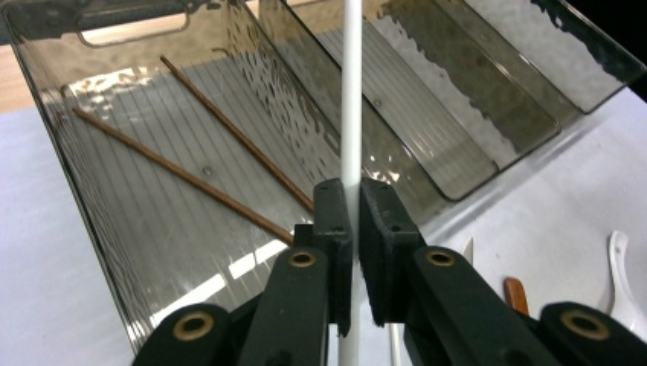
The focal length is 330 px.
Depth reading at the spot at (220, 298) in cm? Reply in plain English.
I'd say 22.7 centimeters.
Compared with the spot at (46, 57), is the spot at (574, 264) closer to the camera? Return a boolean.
False
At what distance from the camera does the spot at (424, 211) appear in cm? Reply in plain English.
Around 24.0 centimeters.
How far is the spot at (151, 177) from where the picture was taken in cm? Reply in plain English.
25.5 centimeters, roughly.
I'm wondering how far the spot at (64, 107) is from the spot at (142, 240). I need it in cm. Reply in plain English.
Looks like 13.1 centimeters.
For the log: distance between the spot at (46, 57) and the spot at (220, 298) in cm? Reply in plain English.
Straight line: 22.7 centimeters.
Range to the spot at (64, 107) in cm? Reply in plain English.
Its depth is about 26.2 centimeters.
